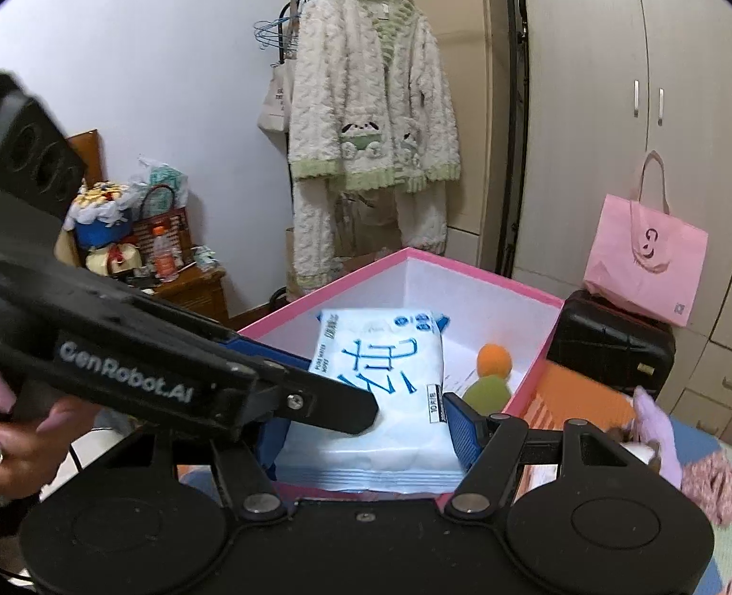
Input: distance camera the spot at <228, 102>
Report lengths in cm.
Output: 118.2
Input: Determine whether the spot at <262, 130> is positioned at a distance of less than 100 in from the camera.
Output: yes
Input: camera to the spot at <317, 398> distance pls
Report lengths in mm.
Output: 114
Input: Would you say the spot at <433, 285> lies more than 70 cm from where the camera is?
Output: no
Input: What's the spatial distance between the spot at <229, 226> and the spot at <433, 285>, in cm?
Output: 121.0
